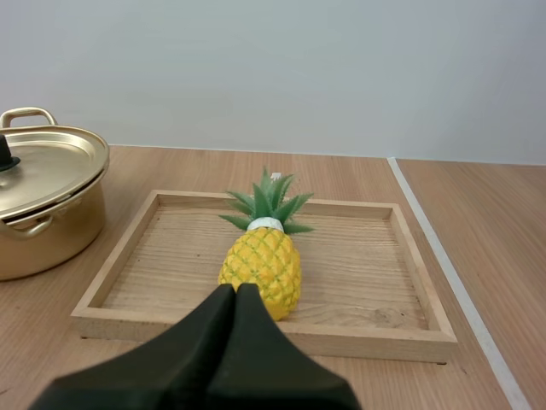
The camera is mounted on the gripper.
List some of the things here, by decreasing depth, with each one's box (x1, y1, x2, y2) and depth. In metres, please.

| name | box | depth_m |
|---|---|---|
| wooden tray | [73, 190, 456, 362] | 0.270 |
| gold metal pot | [0, 108, 109, 280] | 0.248 |
| yellow toy pineapple | [218, 169, 312, 320] | 0.216 |

